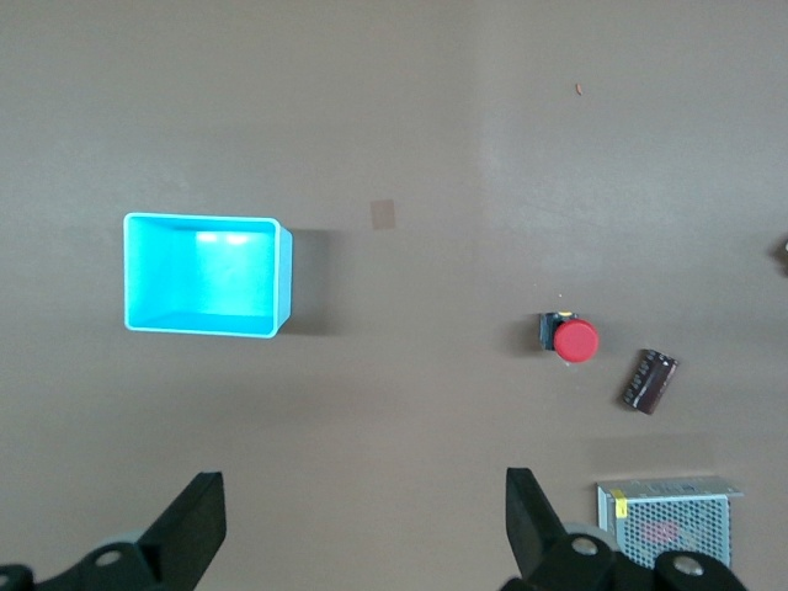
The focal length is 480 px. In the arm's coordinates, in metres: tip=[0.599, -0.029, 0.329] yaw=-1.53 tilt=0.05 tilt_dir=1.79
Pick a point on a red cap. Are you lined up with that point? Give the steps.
Red cap: pixel (575, 341)
Spot straight below the gripper: (405, 328)
Offset right in the image: about 0.151 m
Offset up in the image: about -0.002 m
Image right, in the arm's axes = (cos(yaw), sin(yaw)) = (cos(-1.53), sin(-1.53)) = (0.041, -0.999)
Image up, in the arm's axes = (-sin(yaw), cos(yaw)) = (0.999, 0.041)
Move = offset right * image right + offset up * image up = 0.151 * (0.041, -0.999) + (-0.002) * (0.999, 0.041) = (0.004, -0.151) m
New position = tip + move = (0.599, -0.029) + (0.004, -0.151) = (0.603, -0.180) m
Length of the move = sqrt(0.004^2 + (-0.151)^2) = 0.151 m
Lined up (within 0.02 m)? 0.151 >= 0.02, so no
